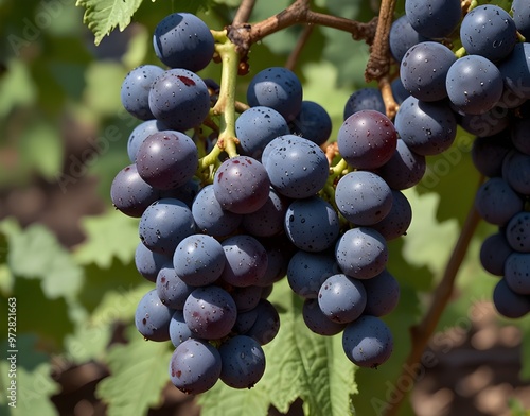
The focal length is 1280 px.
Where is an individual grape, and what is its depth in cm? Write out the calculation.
Position in the image: (296, 166)
Opposite edges: (267, 144), (322, 187)
Apparent span = sqrt((322 - 267)**2 + (187 - 144)**2) = 70 px
True span ~ 2.1 cm
Distance from the camera = focal length * true span / apparent span = 1280 * 2.1 / 70 = 38.4 cm
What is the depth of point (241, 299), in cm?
38.6
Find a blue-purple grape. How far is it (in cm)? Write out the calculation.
Position in the image: (179, 99)
Opposite edges: (161, 74), (198, 125)
Apparent span = sqrt((198 - 161)**2 + (125 - 74)**2) = 63 px
True span ~ 1.9 cm
Distance from the camera = focal length * true span / apparent span = 1280 * 1.9 / 63 = 38.6 cm
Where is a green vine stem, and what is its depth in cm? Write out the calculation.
Position in the image: (225, 101)
Opposite edges: (215, 163), (226, 32)
Apparent span = sqrt((226 - 215)**2 + (163 - 32)**2) = 131 px
True span ~ 4.1 cm
Distance from the camera = focal length * true span / apparent span = 1280 * 4.1 / 131 = 40.1 cm
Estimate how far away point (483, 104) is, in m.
0.382
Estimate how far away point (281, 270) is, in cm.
39.5
